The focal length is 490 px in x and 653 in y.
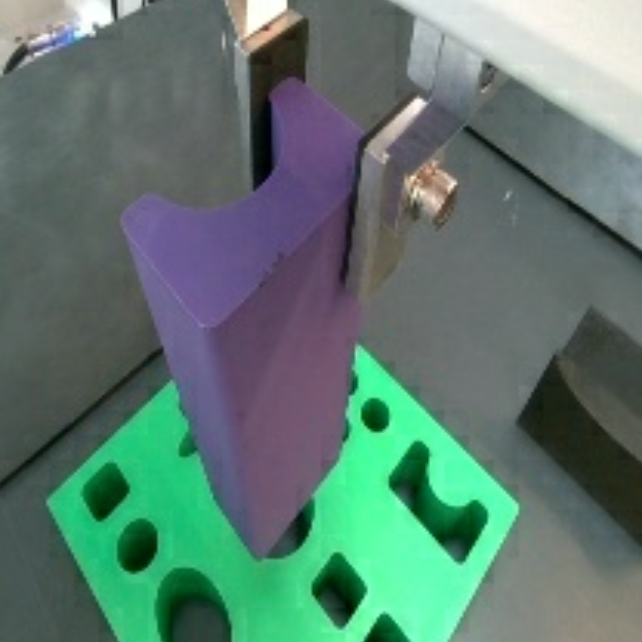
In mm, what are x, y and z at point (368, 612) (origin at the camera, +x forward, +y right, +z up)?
(297, 29, -133)

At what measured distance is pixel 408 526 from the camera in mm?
324

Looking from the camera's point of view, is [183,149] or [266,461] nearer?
[266,461]

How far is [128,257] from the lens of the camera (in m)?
0.386

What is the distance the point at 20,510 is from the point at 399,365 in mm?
326

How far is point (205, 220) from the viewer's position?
0.400 feet

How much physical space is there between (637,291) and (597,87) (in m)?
0.525

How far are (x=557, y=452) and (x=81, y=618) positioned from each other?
37.5 centimetres

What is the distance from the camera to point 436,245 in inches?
20.61

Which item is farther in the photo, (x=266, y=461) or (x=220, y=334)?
(x=266, y=461)

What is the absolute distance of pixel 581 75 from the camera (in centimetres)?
6.6

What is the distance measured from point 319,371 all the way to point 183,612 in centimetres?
22.9

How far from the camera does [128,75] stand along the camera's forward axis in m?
0.343

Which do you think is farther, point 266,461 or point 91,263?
point 91,263

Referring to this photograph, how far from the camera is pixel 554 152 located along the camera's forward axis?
0.567m

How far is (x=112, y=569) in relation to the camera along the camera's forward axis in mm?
295

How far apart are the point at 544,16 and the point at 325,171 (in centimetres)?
7.3

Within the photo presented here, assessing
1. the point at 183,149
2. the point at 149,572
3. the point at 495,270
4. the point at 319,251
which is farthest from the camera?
the point at 495,270

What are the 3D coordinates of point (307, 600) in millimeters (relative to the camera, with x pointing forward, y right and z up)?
(297, -9, -129)

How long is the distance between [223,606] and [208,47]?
319mm

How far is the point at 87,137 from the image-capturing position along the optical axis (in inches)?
13.03

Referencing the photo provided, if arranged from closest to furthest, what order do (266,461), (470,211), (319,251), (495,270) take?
(319,251)
(266,461)
(495,270)
(470,211)

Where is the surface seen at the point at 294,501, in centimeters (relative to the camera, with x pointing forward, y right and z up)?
(23.9, -1.3, -6.7)
